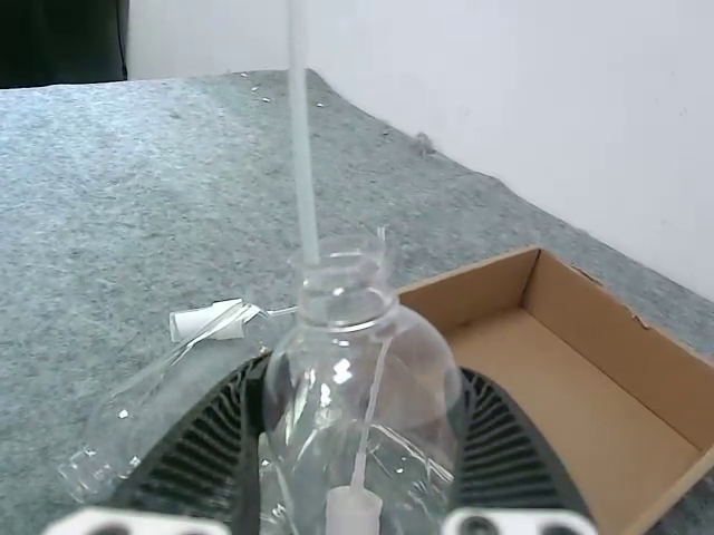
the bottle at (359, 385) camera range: 0.106 meters.
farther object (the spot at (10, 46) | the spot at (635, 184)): The spot at (10, 46).
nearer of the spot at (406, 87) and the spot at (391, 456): The spot at (391, 456).
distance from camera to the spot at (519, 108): 0.502 meters.
